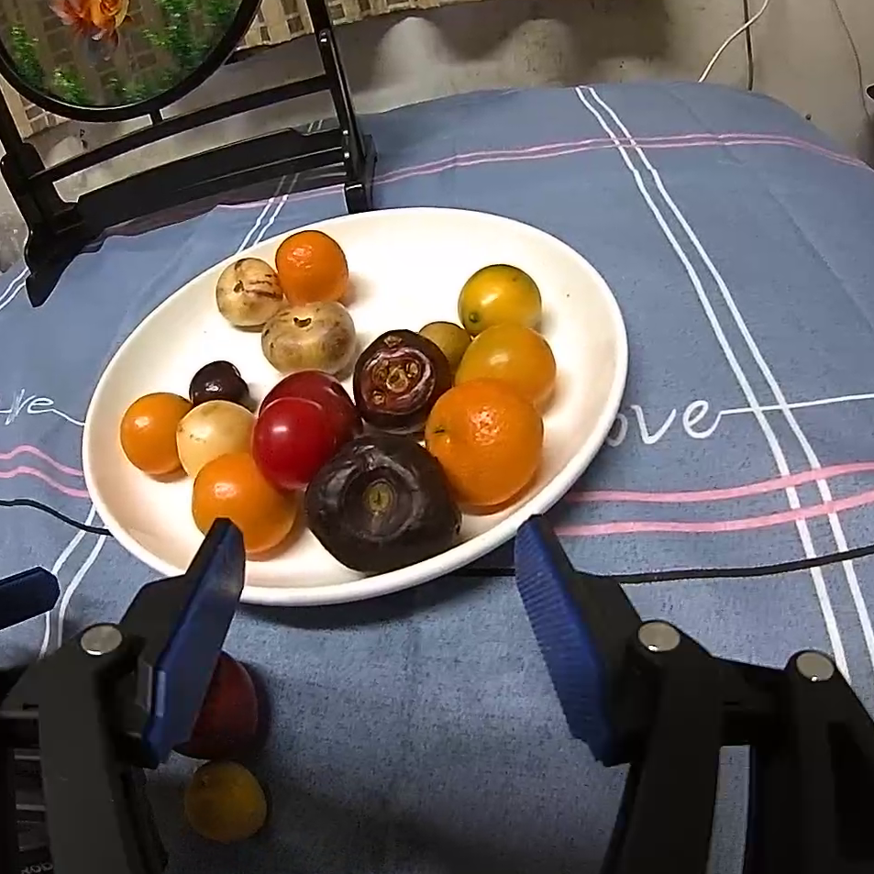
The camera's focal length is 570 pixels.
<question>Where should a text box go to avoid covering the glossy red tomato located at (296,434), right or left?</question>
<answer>Right</answer>
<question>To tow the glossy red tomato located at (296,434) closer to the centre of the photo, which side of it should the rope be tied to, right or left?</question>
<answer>Right</answer>
